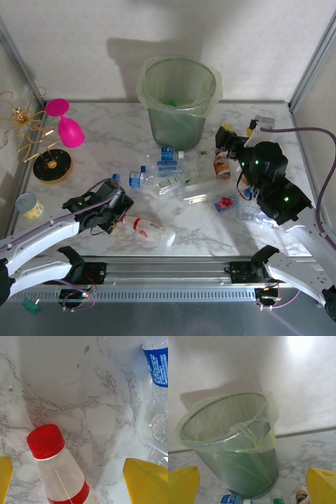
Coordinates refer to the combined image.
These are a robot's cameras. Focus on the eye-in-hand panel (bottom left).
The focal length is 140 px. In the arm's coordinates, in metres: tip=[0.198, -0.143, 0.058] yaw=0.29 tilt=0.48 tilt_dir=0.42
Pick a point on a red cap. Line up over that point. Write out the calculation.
Red cap: at (45, 441)
Going straight down, the gripper lands at: (55, 446)
Gap right in the image ≈ -0.007 m
Gap up in the image ≈ 0.004 m
Image right, in the arm's axes = (cos(yaw), sin(yaw)) = (cos(0.29), sin(0.29)) = (0.958, 0.286)
Image up, in the arm's axes = (-sin(yaw), cos(yaw)) = (-0.286, 0.958)
Move = gap right · image right + gap up · image up = -0.007 · (0.958, 0.286) + 0.004 · (-0.286, 0.958) = (-0.008, 0.002) m
Goal = tip + move = (0.198, -0.143) + (-0.008, 0.002) = (0.190, -0.141) m
Length of the move = √((-0.008)² + 0.002²) = 0.008 m
Lined up already (within 0.02 m)? 0.008 < 0.02, so yes
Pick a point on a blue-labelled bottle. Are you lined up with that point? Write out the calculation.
Blue-labelled bottle: at (162, 367)
Going straight down, the gripper lands at: (55, 446)
Gap right in the image ≈ 0.107 m
Gap up in the image ≈ 0.056 m
Image right, in the arm's axes = (cos(yaw), sin(yaw)) = (cos(0.29), sin(0.29)) = (0.958, 0.286)
Image up, in the arm's axes = (-sin(yaw), cos(yaw)) = (-0.286, 0.958)
Move = gap right · image right + gap up · image up = 0.107 · (0.958, 0.286) + 0.056 · (-0.286, 0.958) = (0.086, 0.084) m
Goal = tip + move = (0.198, -0.143) + (0.086, 0.084) = (0.284, -0.059) m
Length of the move = √(0.086² + 0.084²) = 0.120 m
Lined up (within 0.02 m)? 0.120 ≥ 0.02, so no
